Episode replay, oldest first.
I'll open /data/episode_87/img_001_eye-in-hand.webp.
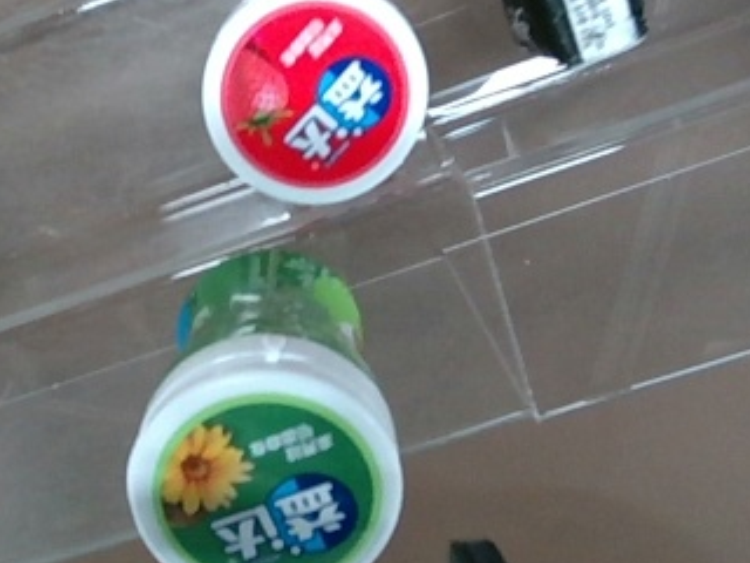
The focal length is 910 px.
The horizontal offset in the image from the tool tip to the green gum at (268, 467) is 1.3 cm to the right.
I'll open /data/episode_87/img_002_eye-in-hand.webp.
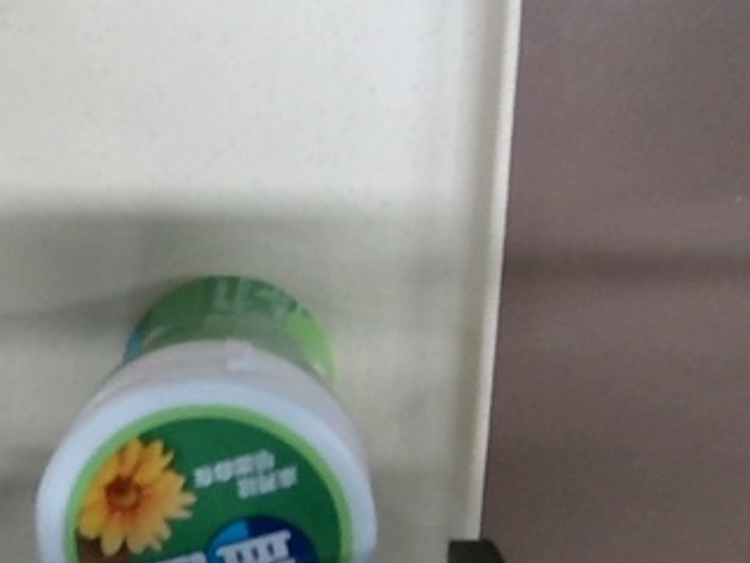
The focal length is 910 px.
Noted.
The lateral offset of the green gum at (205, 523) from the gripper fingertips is 0.3 cm to the right.
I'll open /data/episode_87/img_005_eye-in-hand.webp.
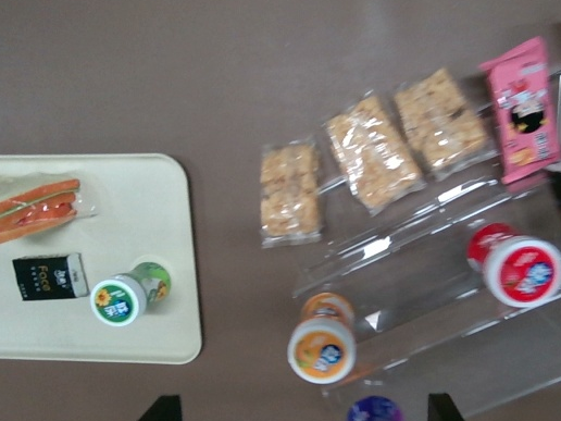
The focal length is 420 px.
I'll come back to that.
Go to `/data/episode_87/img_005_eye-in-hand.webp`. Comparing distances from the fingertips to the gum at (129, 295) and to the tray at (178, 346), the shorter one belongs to the gum.
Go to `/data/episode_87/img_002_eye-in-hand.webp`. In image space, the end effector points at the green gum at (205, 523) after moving up.
